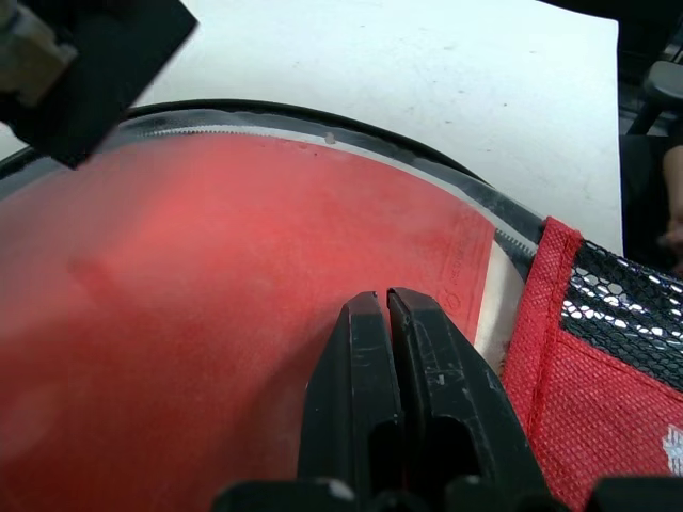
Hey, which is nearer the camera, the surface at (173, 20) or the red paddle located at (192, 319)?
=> the surface at (173, 20)
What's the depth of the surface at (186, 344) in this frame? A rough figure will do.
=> 10 cm
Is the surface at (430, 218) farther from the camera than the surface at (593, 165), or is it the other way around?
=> the surface at (593, 165)
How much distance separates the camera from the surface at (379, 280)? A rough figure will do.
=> 12 cm
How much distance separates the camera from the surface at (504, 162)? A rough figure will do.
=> 20 cm
